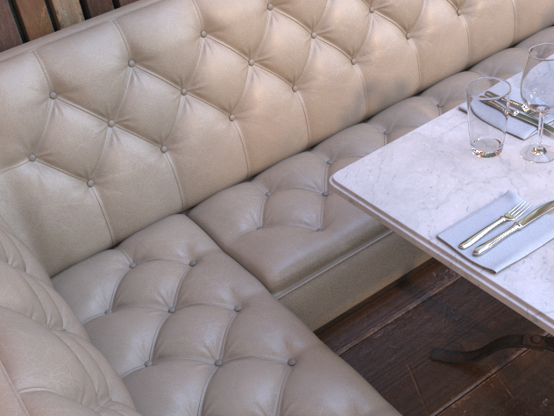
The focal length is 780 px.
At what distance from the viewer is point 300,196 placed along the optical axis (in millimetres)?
2286

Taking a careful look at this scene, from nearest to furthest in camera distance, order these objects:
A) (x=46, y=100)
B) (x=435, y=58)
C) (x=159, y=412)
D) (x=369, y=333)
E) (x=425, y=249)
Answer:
(x=425, y=249)
(x=159, y=412)
(x=46, y=100)
(x=369, y=333)
(x=435, y=58)

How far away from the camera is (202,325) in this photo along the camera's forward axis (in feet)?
6.28

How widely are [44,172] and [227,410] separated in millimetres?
844

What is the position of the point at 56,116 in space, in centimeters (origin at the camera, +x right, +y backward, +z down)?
(-59, -208, -25)

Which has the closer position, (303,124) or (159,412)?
(159,412)

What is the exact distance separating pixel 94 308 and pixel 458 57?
1.54 m

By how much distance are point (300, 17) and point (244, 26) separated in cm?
21

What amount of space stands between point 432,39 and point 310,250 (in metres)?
0.99

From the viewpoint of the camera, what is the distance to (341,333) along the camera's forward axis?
2.26 metres

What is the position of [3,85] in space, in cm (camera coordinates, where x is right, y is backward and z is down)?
(-71, -199, -32)

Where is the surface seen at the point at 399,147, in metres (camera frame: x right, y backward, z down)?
(0.28, -1.78, -0.14)

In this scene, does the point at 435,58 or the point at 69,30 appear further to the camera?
the point at 435,58

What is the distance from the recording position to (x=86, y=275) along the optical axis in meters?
2.13

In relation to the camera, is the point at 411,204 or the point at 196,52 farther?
the point at 196,52

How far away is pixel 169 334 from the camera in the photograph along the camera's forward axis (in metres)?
1.91

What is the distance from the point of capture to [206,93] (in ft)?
7.49

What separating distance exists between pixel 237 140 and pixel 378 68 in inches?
22.0

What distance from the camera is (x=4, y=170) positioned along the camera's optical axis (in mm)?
2054

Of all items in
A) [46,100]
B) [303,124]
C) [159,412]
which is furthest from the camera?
[303,124]

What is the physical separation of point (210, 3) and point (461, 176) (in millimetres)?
984

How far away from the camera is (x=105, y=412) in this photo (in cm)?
125

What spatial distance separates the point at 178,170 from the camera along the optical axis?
2297 millimetres
